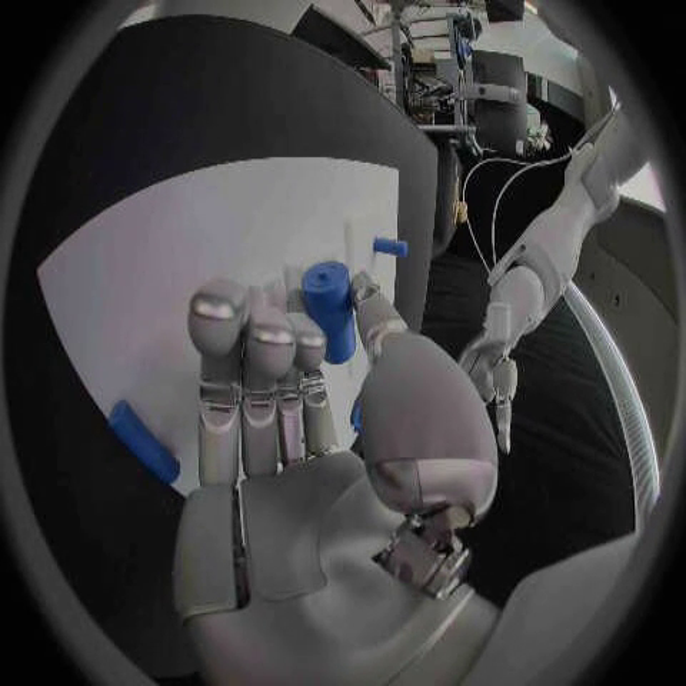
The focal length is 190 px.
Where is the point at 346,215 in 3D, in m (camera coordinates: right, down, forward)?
(0.009, -0.102, 0.177)

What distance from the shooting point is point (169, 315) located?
80 mm

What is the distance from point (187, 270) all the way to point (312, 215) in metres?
0.10

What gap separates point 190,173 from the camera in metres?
0.07

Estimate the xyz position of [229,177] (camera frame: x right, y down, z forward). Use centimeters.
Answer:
(-6.3, -7.6, 8.5)

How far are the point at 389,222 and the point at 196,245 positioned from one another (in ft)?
0.83

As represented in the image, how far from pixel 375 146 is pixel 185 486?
33.5 cm

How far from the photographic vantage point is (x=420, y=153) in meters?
0.32

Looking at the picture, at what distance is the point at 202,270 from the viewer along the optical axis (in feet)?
0.29

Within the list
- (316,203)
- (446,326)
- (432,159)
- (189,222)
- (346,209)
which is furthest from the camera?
(446,326)

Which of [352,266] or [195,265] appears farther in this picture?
[352,266]

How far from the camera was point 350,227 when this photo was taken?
0.613ft

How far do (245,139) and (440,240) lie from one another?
1.50 m

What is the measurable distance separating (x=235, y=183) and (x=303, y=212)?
5.8cm

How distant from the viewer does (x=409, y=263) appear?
394mm

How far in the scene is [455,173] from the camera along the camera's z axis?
3.400 ft

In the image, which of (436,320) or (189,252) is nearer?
(189,252)

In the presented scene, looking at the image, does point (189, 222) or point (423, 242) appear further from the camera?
point (423, 242)

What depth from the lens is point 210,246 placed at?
0.294 ft

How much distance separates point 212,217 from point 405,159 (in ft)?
1.06

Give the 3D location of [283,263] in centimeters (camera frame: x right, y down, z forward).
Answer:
(-4.0, -4.7, 13.5)

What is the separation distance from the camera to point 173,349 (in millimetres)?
85

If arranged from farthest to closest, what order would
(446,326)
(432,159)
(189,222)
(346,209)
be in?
(446,326) > (432,159) > (346,209) > (189,222)
